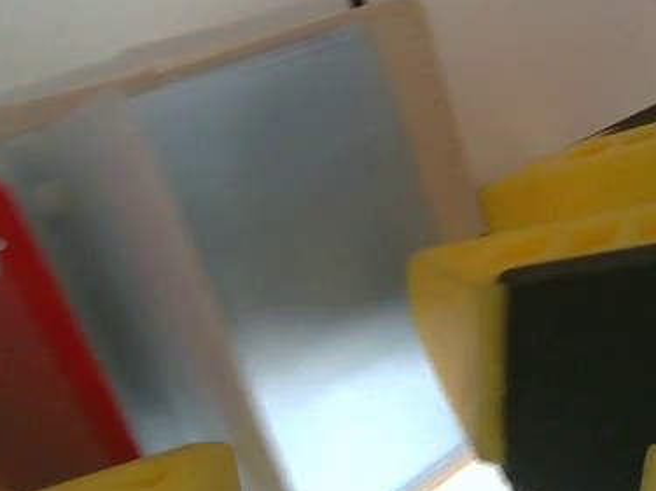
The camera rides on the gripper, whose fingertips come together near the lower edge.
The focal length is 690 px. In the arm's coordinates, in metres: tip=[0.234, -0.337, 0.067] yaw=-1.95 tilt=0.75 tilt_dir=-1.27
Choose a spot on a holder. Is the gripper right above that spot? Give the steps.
Holder: at (321, 290)
Going straight down, the gripper lands at: (293, 399)
Offset right in the picture ~ 0.006 m
Offset up in the picture ~ 0.020 m
Picture right, in the arm's axes = (cos(yaw), sin(yaw)) = (cos(-1.95), sin(-1.95)) = (-0.370, -0.929)
Picture up, in the arm's axes = (-sin(yaw), cos(yaw)) = (0.929, -0.370)
Move = offset right * picture right + offset up * picture up = 0.006 * (-0.370, -0.929) + 0.020 * (0.929, -0.370) = (0.016, -0.013) m
Target = tip + move = (0.234, -0.337) + (0.016, -0.013) = (0.250, -0.350) m
Length of the move = sqrt(0.016**2 + (-0.013)**2) = 0.021 m
Lined up (within 0.02 m)? 0.021 >= 0.02, so no
